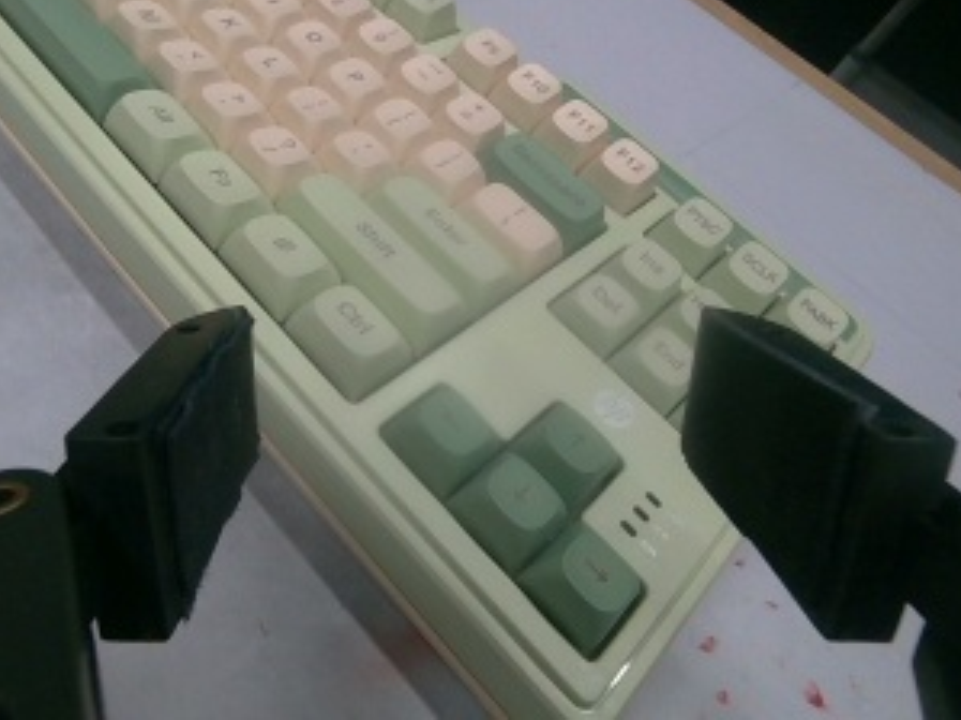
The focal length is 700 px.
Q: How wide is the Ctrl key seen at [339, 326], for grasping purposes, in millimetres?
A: ~22 millimeters.
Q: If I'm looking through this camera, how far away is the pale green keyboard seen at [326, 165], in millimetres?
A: ~176 millimeters.
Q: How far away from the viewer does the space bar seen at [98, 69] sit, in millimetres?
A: ~168 millimeters.
